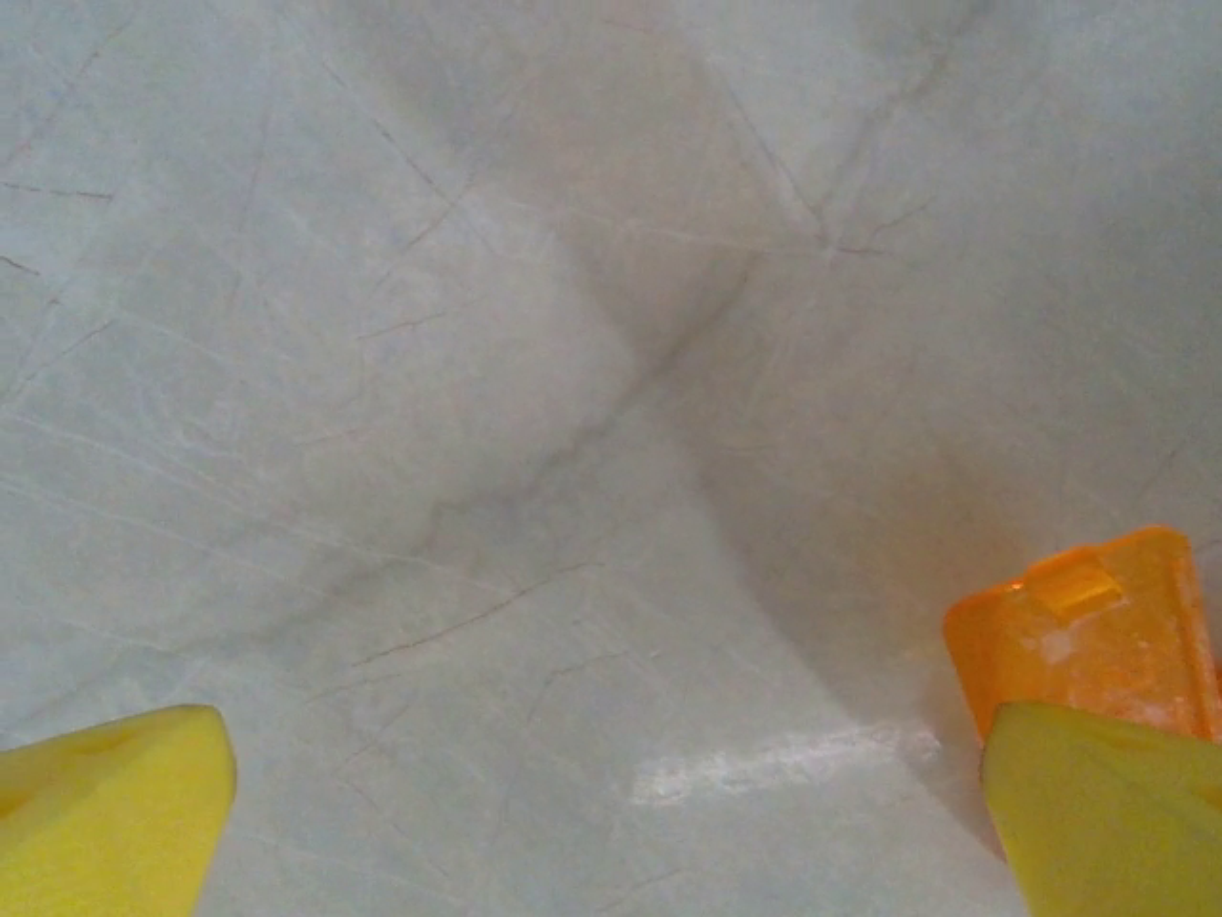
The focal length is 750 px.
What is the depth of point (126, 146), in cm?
10.9
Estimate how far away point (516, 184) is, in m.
0.107
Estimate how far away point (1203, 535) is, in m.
0.111
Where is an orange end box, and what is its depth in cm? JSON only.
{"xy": [1100, 631], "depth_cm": 11.2}
